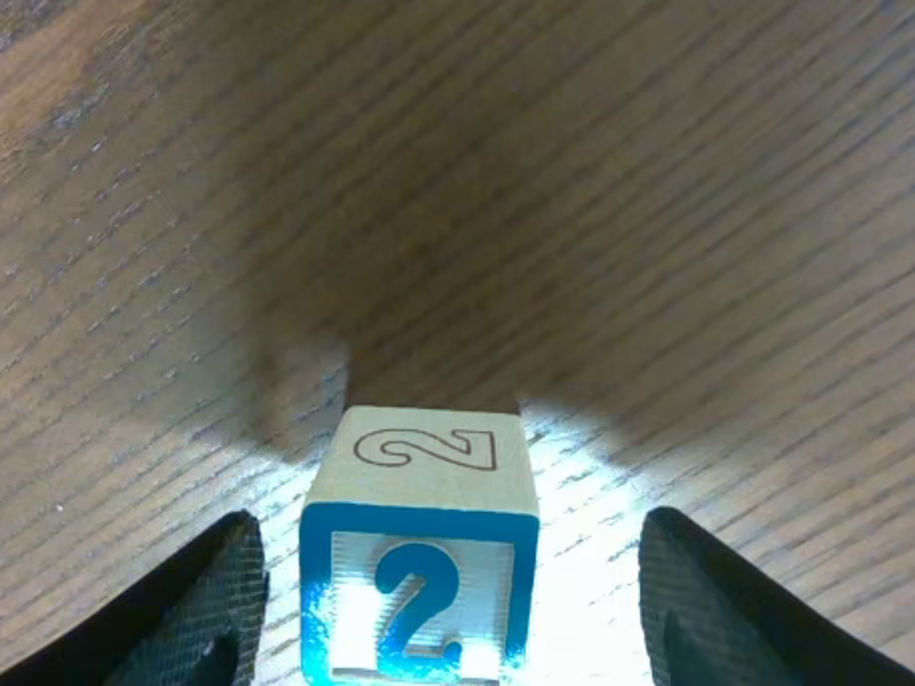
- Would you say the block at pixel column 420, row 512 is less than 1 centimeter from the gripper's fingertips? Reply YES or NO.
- NO
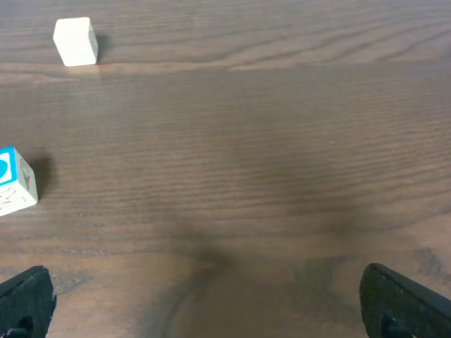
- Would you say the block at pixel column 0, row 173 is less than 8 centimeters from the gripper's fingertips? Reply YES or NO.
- NO
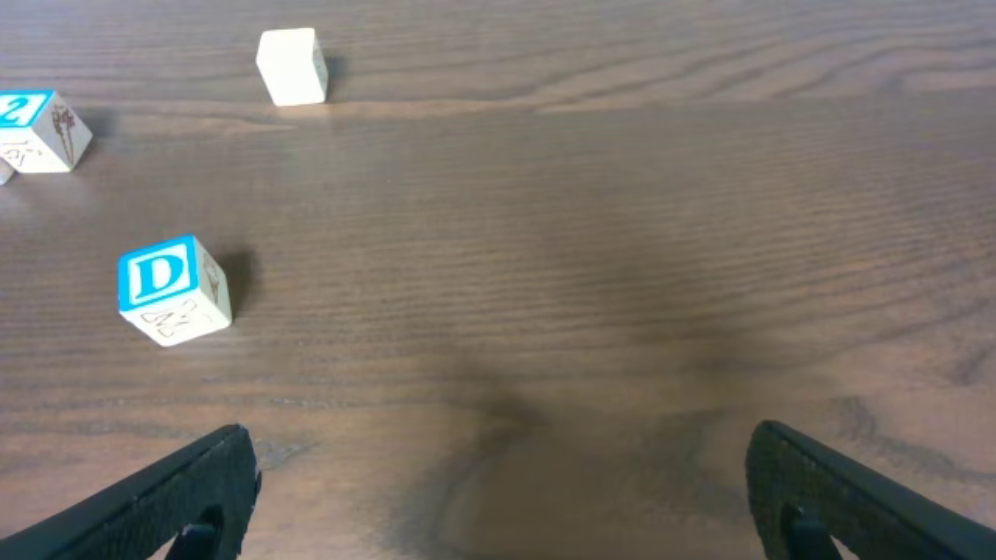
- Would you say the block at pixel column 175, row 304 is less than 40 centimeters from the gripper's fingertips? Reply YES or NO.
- YES
